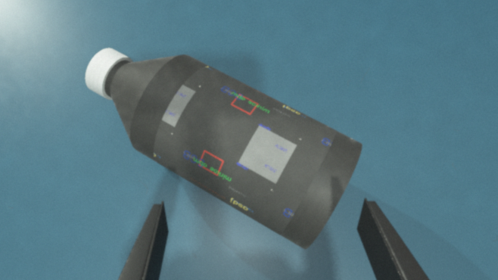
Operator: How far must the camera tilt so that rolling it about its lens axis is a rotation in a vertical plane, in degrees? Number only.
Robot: 70
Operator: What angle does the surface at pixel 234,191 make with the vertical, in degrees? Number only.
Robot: 32
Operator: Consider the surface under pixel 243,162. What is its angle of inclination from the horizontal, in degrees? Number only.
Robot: 28
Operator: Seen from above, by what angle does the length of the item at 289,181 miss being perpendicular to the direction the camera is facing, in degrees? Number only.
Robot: 30
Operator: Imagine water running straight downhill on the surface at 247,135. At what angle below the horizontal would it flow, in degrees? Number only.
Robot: 5
